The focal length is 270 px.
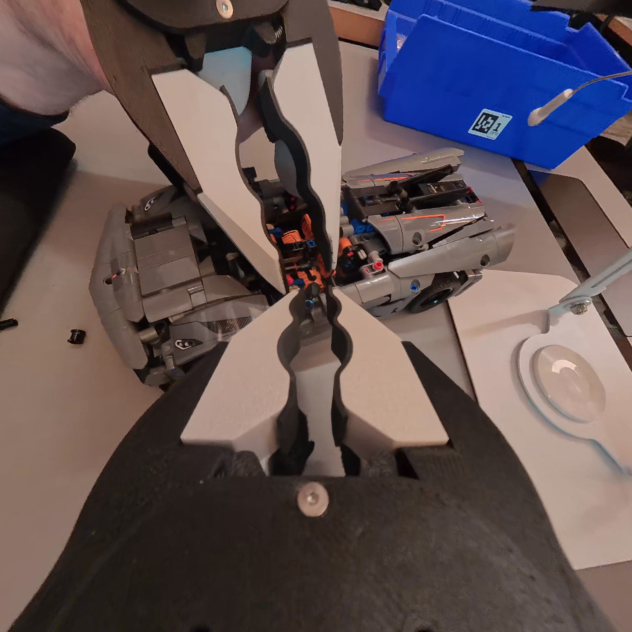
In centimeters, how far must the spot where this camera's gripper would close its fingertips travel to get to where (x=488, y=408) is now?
16.3

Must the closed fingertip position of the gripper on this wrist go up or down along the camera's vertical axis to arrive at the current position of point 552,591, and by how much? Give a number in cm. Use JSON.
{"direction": "down", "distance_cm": 5.9}

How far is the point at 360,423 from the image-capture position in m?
0.068

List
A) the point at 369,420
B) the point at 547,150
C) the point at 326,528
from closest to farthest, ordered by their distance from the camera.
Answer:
the point at 326,528, the point at 369,420, the point at 547,150

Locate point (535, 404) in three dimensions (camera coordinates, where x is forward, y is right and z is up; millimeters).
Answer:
(205, 169, -68)

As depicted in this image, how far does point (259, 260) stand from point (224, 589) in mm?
121

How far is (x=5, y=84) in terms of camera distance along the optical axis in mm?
148

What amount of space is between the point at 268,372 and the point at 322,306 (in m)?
0.086

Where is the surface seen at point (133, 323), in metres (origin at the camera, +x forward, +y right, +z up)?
(0.141, -0.097, -0.004)

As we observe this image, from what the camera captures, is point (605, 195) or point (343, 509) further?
point (605, 195)

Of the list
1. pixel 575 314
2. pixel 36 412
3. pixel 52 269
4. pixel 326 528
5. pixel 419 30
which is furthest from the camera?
pixel 419 30

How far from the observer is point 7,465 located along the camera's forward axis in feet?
0.454

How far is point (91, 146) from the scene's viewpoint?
0.800 feet

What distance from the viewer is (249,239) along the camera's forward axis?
12.9cm

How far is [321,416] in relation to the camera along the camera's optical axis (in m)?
0.179

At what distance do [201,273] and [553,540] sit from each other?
0.530 ft

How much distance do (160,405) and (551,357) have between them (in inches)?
11.14

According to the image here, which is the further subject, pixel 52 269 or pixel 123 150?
pixel 123 150

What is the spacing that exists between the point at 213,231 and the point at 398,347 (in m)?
0.135

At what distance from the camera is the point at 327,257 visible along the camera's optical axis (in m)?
0.156

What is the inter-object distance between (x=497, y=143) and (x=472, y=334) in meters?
0.311

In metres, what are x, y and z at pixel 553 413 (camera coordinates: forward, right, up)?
(0.204, 0.183, -0.075)

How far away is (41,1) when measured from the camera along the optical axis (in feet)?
0.368

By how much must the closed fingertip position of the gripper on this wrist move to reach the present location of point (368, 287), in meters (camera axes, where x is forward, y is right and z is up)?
(0.014, 0.032, 0.003)

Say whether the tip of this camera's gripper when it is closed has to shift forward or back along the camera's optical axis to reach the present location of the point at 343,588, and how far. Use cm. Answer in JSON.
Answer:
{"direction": "back", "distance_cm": 11.3}

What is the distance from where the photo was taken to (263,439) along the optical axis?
0.068 meters

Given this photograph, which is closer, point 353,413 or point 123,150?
point 353,413
